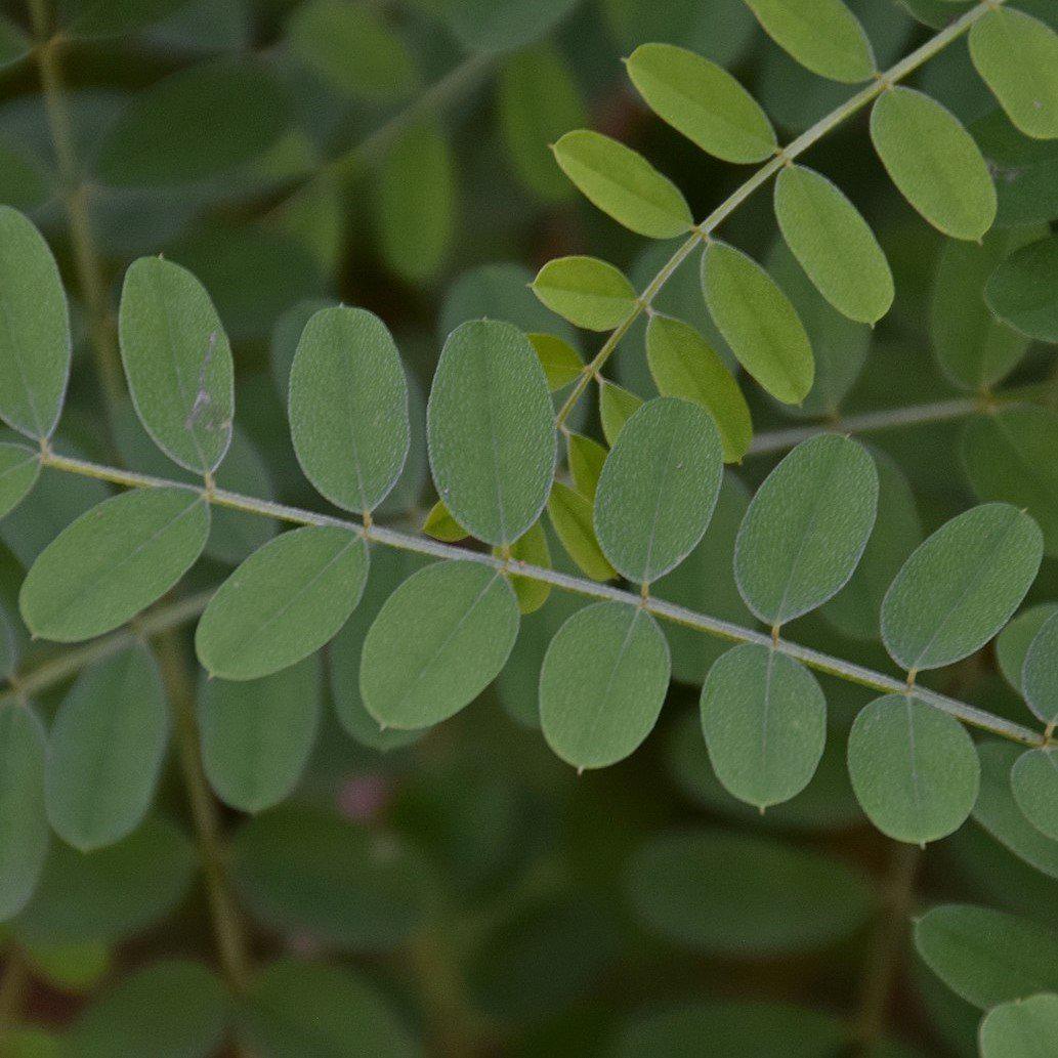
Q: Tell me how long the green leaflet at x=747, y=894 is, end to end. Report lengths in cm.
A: 2.1 centimetres
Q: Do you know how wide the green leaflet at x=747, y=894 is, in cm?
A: 1.0 centimetres
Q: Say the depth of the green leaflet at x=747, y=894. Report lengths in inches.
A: 7.0 inches
